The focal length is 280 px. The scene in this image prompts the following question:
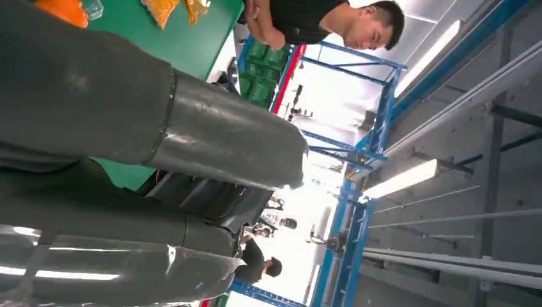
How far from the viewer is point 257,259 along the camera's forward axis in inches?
125.44
